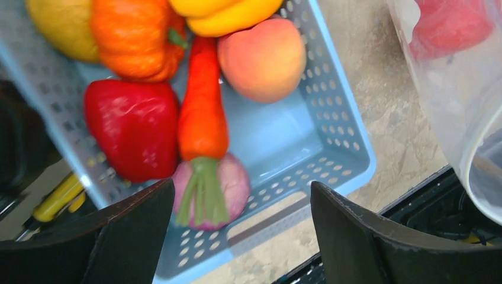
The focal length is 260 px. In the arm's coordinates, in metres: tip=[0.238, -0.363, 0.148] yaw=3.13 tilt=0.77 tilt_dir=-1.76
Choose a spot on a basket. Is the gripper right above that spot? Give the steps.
Basket: pixel (300, 141)
Where the gripper would land: (231, 163)
Error right in the image ≈ 0.083 m
Error up in the image ≈ 0.014 m
Image right, in the arm's axes = (cos(yaw), sin(yaw)) = (cos(3.13), sin(3.13)) = (-1.000, 0.012)
Image up, in the arm's axes = (-sin(yaw), cos(yaw)) = (-0.012, -1.000)
Move = error right · image right + error up · image up = 0.083 · (-1.000, 0.012) + 0.014 · (-0.012, -1.000) = (-0.083, -0.013) m
New position = tip + move = (0.238, -0.363) + (-0.083, -0.013) = (0.155, -0.376) m
Length of the move = √((-0.083)² + (-0.013)²) = 0.084 m
Lined up (within 0.02 m)? 0.084 ≥ 0.02, so no
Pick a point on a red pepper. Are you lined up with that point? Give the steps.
Red pepper: pixel (131, 109)
Where the gripper would land: (231, 163)
Error right in the image ≈ -0.077 m
Error up in the image ≈ 0.045 m
Image right, in the arm's axes = (cos(yaw), sin(yaw)) = (cos(3.13), sin(3.13)) = (-1.000, 0.012)
Image up, in the arm's axes = (-sin(yaw), cos(yaw)) = (-0.012, -1.000)
Move = error right · image right + error up · image up = -0.077 · (-1.000, 0.012) + 0.045 · (-0.012, -1.000) = (0.076, -0.046) m
New position = tip + move = (0.238, -0.363) + (0.076, -0.046) = (0.314, -0.409) m
Length of the move = √(0.076² + (-0.046)²) = 0.089 m
Lined up (within 0.02 m)? 0.089 ≥ 0.02, so no
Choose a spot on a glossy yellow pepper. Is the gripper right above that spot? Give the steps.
Glossy yellow pepper: pixel (216, 17)
Where the gripper would land: (231, 163)
Error right in the image ≈ -0.012 m
Error up in the image ≈ 0.113 m
Image right, in the arm's axes = (cos(yaw), sin(yaw)) = (cos(3.13), sin(3.13)) = (-1.000, 0.012)
Image up, in the arm's axes = (-sin(yaw), cos(yaw)) = (-0.012, -1.000)
Move = error right · image right + error up · image up = -0.012 · (-1.000, 0.012) + 0.113 · (-0.012, -1.000) = (0.011, -0.113) m
New position = tip + move = (0.238, -0.363) + (0.011, -0.113) = (0.249, -0.476) m
Length of the move = √(0.011² + (-0.113)²) = 0.114 m
Lined up (within 0.02 m)? 0.114 ≥ 0.02, so no
